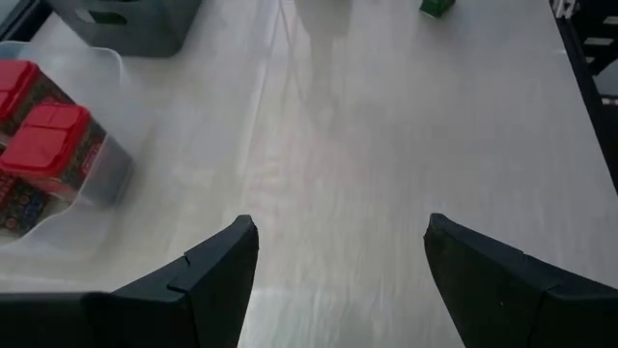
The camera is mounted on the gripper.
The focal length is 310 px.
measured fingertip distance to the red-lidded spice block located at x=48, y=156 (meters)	0.252
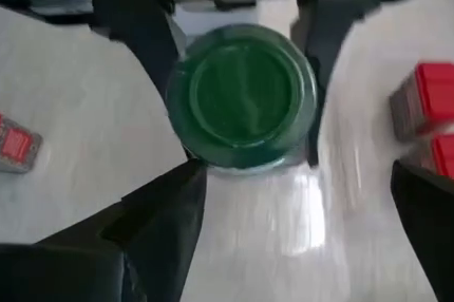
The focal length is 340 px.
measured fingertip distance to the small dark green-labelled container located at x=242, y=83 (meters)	0.034
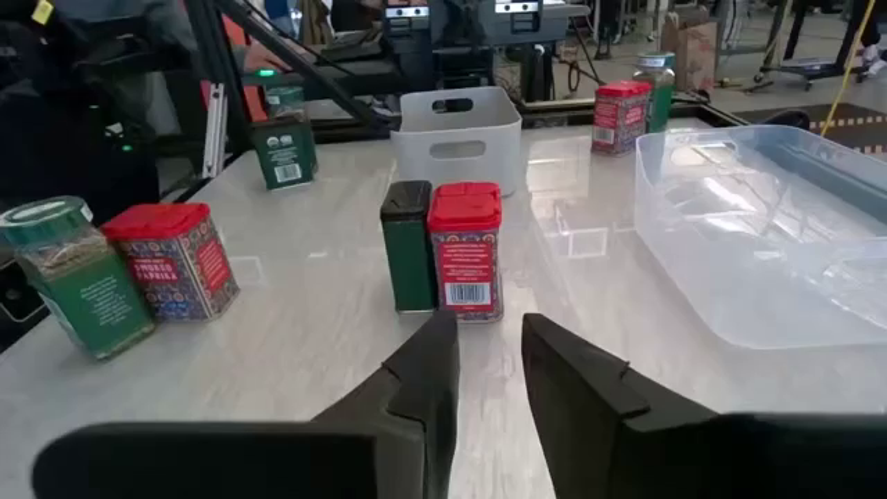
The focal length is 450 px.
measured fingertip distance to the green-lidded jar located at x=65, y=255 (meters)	0.295
